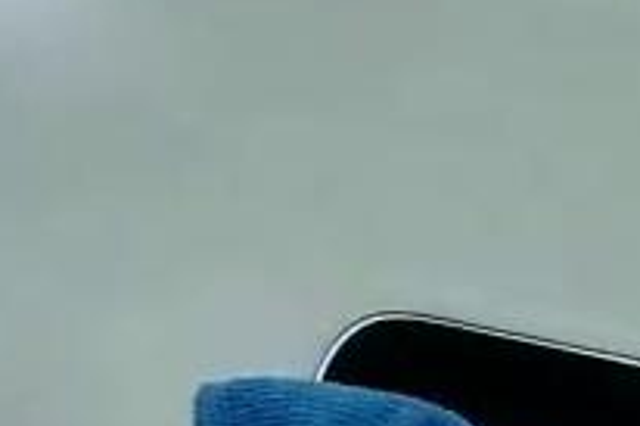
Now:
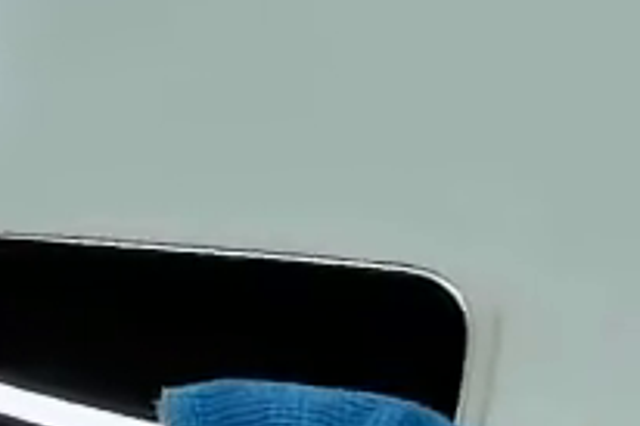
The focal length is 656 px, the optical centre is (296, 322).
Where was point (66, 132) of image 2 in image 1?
out of view
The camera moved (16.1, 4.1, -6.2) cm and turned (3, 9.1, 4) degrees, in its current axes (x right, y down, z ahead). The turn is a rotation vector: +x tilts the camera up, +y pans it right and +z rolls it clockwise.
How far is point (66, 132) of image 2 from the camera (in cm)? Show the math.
In image 1: out of view, so can't triangulate
Depth ≈ 22.2 cm
